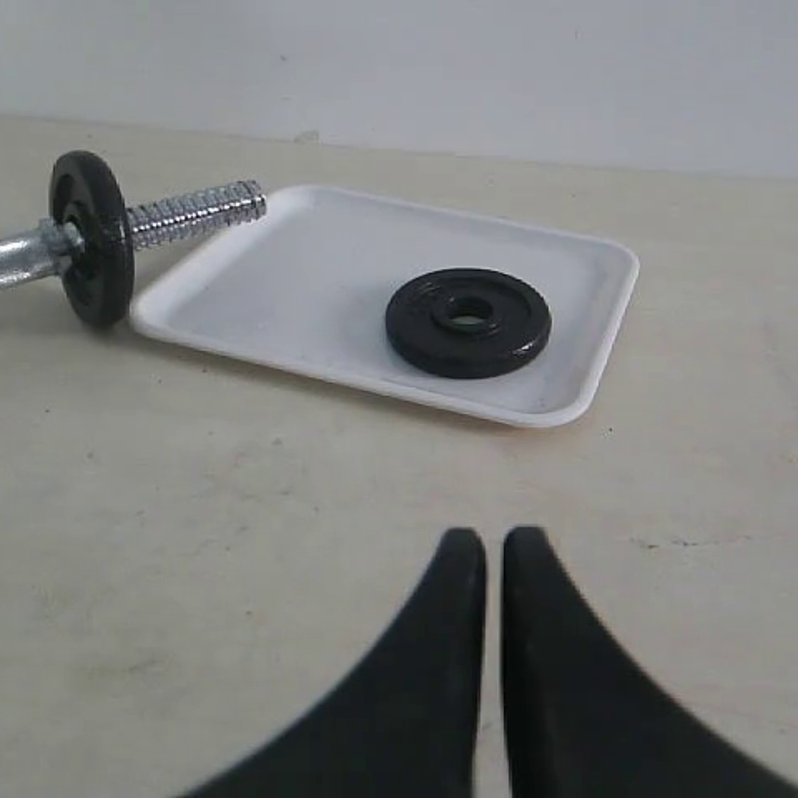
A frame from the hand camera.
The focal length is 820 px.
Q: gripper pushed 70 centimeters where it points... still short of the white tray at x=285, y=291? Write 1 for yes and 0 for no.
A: 0
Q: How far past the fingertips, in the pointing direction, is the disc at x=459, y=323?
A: 34.1 centimeters
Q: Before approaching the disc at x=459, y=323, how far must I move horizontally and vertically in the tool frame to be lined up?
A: Left by 2.2 centimeters, down by 6.9 centimeters
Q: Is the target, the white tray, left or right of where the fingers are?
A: Left
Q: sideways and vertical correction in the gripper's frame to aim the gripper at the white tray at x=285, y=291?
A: Left by 12.7 centimeters, down by 6.0 centimeters
